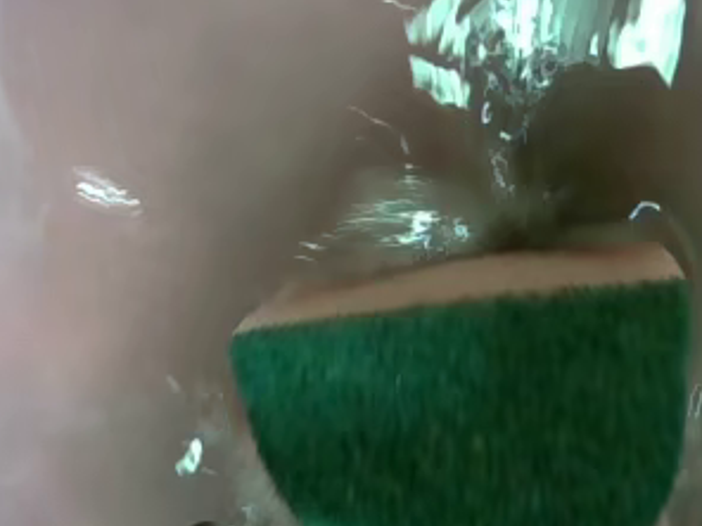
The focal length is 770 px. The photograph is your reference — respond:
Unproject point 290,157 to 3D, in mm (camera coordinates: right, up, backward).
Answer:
(-8, 15, -113)

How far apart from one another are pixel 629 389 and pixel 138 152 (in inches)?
3.00

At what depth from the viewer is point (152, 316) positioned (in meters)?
0.120

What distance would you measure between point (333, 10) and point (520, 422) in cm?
6.2

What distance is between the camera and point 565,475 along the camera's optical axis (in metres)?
0.085

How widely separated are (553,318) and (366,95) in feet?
0.146

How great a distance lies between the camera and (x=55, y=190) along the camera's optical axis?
120mm

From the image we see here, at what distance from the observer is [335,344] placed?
0.090 m

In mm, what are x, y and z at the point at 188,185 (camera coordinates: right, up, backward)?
(-23, 11, -116)

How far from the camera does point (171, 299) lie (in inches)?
4.70

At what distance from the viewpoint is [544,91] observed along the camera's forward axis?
4.13 inches

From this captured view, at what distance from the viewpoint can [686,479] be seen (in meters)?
0.109

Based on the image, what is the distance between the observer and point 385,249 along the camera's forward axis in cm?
11.2

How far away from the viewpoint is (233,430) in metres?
0.121

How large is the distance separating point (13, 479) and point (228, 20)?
0.078 metres

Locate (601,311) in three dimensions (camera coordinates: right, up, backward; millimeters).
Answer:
(28, -5, -83)

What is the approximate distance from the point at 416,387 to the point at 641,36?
0.188 ft

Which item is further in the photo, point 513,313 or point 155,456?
point 155,456

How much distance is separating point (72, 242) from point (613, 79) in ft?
0.267

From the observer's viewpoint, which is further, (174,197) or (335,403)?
(174,197)
